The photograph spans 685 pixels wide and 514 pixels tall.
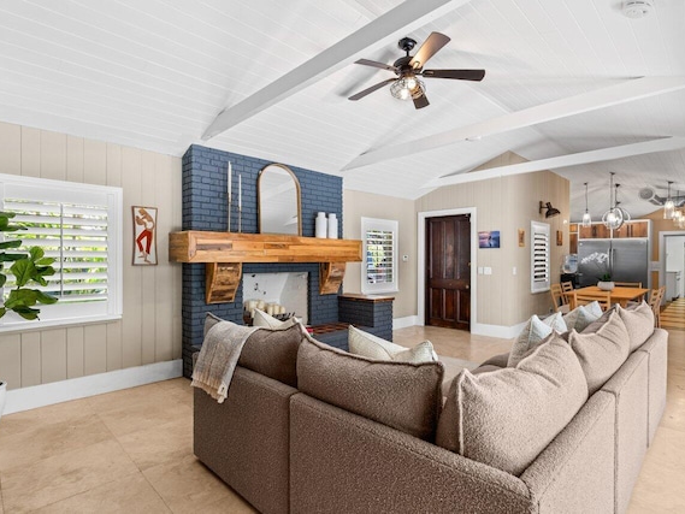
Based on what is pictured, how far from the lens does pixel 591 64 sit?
120 inches

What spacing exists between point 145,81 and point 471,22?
262cm

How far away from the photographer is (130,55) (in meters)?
3.10

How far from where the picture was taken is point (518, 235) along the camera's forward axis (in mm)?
6310

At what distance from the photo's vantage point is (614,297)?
553cm

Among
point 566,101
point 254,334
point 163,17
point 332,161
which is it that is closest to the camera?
point 254,334

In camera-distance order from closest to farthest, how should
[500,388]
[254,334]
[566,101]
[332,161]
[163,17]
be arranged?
[500,388] < [254,334] < [163,17] < [566,101] < [332,161]

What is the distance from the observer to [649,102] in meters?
3.62

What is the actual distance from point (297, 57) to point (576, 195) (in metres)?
8.55

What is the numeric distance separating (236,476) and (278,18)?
3.08 metres

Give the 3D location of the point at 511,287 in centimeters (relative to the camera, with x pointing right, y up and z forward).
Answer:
(267, -48, 622)

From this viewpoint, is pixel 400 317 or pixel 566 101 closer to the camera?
pixel 566 101

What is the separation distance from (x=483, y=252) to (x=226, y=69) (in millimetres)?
4778

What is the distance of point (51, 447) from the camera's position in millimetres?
2779

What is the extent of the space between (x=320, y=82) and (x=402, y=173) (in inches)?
107

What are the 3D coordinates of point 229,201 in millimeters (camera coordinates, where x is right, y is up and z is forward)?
(-1230, 604, 4402)

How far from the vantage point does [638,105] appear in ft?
12.2

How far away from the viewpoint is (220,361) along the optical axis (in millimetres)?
2151

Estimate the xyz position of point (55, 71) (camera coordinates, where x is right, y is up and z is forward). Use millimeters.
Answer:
(-2164, 1402, 3094)

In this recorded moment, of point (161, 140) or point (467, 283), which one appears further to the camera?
point (467, 283)

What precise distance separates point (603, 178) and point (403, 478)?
856cm

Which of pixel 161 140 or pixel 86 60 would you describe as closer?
pixel 86 60

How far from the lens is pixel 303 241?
486cm
